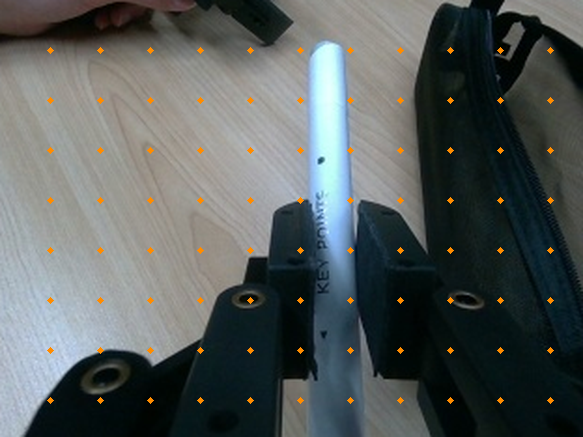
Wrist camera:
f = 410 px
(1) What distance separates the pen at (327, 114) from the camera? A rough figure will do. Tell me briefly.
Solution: Approximately 134 mm.
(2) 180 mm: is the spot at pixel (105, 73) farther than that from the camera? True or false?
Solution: true
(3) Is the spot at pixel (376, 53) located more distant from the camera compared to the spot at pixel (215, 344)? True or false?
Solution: true
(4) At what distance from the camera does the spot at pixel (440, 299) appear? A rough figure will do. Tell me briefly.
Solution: Close to 72 mm.
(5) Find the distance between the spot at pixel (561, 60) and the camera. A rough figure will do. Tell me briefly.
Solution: Roughly 203 mm from the viewpoint.
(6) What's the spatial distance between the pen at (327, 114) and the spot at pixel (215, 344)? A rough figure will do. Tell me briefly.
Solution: Best guess: 93 mm.
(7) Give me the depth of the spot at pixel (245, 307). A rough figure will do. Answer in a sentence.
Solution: That's 71 mm.
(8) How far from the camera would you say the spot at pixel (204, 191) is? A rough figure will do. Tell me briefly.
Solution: Around 221 mm.
